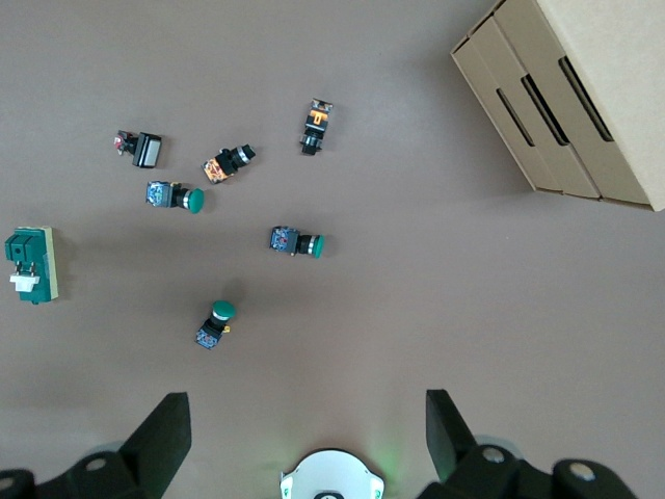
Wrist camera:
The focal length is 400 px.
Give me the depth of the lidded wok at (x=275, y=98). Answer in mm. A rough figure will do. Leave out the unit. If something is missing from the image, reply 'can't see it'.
can't see it

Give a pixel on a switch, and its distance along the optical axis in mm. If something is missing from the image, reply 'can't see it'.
(x=31, y=267), 621 millimeters

